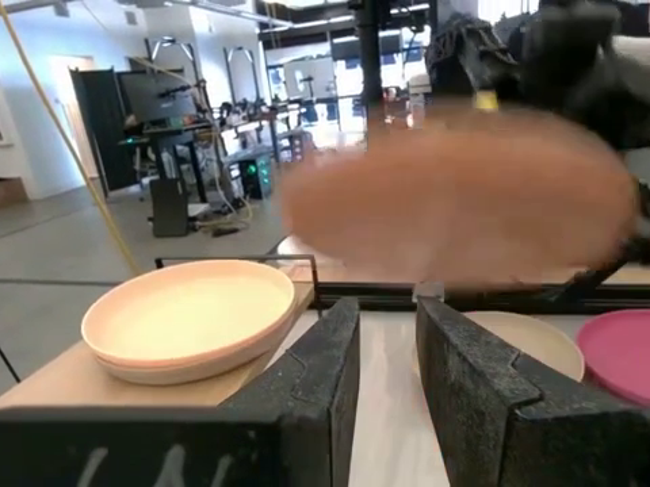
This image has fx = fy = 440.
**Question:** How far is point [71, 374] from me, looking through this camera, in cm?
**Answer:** 38.7

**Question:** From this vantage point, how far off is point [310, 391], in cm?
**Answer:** 6.2

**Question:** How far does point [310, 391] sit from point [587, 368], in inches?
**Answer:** 22.1

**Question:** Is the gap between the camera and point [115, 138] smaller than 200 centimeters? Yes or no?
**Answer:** No.

